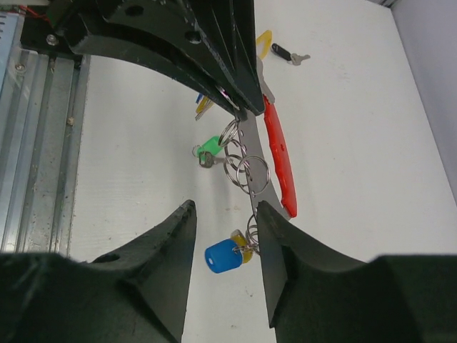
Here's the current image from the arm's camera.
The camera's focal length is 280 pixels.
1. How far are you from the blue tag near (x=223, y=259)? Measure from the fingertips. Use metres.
0.067
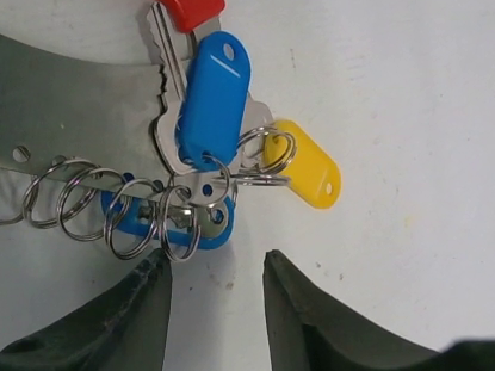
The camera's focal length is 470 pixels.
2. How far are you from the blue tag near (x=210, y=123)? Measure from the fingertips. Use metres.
0.044
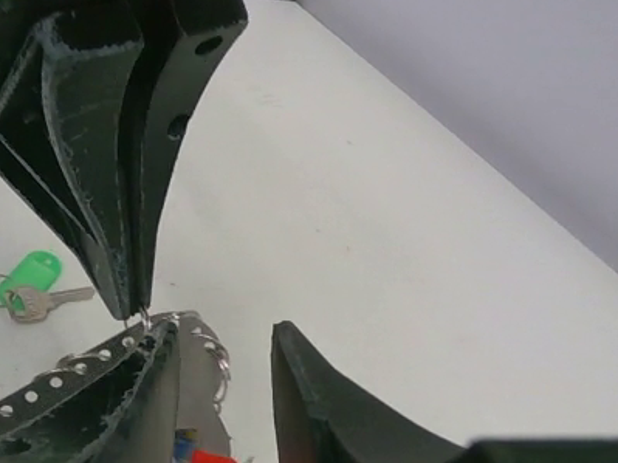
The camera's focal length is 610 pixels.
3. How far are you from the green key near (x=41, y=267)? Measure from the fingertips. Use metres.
0.234
